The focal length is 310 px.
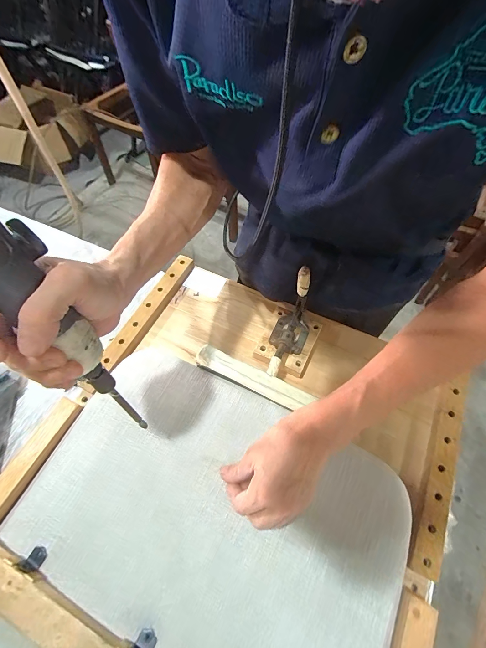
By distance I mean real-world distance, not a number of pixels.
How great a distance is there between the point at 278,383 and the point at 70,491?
0.957ft

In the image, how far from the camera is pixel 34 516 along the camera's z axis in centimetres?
36.5

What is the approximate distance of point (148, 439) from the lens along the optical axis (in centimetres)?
40.1

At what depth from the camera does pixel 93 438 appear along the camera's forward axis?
1.335 feet

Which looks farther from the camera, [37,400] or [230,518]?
[37,400]

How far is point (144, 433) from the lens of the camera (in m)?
0.404

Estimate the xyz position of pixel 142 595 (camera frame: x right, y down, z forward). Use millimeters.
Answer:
(-105, 285, 324)

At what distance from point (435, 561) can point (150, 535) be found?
1.107 ft

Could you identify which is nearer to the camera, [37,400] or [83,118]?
[37,400]

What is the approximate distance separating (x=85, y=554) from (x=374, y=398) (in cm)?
35.6

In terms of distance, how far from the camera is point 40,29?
158.5 cm

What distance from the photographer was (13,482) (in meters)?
0.378

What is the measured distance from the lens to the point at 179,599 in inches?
12.61

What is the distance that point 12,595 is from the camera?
12.30 inches

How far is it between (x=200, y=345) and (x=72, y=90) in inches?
89.74

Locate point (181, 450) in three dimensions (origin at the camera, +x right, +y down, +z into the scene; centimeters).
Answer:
(-7.8, 16.0, 39.1)

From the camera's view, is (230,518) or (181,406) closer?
(230,518)

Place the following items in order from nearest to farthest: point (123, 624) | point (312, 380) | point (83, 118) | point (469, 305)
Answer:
1. point (469, 305)
2. point (123, 624)
3. point (312, 380)
4. point (83, 118)

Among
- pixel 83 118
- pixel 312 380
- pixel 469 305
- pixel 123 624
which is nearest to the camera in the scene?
pixel 469 305

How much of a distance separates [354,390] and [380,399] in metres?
0.026

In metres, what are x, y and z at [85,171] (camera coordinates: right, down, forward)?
(-0.941, -0.916, 1.850)

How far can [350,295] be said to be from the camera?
1.549 ft

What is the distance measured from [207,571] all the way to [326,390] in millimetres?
279
